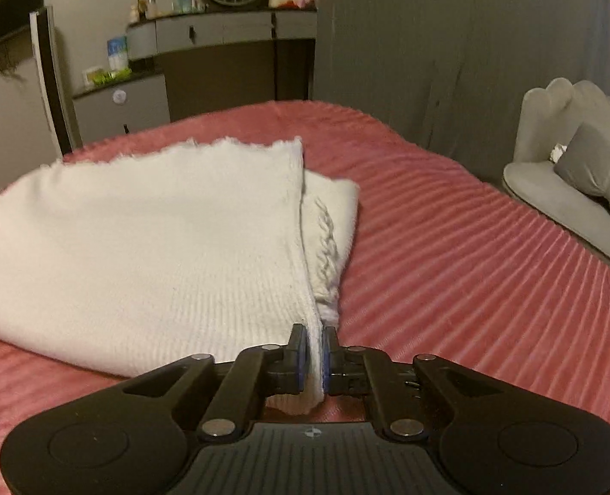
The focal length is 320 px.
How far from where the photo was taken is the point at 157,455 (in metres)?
0.04

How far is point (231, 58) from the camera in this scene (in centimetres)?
149.4

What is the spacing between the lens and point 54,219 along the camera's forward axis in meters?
0.22

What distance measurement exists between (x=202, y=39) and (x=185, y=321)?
4.386ft

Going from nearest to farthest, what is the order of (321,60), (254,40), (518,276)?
1. (518,276)
2. (254,40)
3. (321,60)

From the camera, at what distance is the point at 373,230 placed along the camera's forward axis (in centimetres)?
25.3

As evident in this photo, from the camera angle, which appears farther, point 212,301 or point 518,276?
point 518,276

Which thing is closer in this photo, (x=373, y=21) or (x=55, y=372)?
(x=55, y=372)

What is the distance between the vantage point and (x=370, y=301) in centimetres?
19.8

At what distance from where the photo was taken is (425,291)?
20.4cm

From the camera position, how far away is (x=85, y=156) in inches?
15.54

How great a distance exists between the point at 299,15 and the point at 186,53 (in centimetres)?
58.9

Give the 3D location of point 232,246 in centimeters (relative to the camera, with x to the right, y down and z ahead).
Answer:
(-4.7, -0.1, 20.5)

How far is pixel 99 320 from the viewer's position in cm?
14.0

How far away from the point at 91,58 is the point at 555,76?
184.8 cm

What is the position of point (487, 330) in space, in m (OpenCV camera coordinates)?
(0.118, 0.053, 0.177)

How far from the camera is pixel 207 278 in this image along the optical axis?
0.548 ft

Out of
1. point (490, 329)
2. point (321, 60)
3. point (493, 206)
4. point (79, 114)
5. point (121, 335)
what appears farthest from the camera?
point (321, 60)

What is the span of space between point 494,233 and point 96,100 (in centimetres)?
133.1

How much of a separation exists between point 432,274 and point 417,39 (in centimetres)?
109.0

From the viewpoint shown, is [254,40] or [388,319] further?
[254,40]

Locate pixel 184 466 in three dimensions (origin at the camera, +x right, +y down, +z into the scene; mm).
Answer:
(-21, 38, 43)

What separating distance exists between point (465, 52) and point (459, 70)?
0.07m
